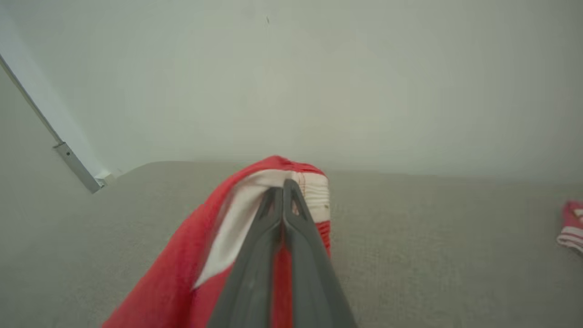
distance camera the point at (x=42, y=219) 79.5 cm
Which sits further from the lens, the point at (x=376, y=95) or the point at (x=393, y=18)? the point at (x=376, y=95)
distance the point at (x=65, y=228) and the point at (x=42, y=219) 63.4 cm
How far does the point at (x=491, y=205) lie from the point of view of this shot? 25.1 cm
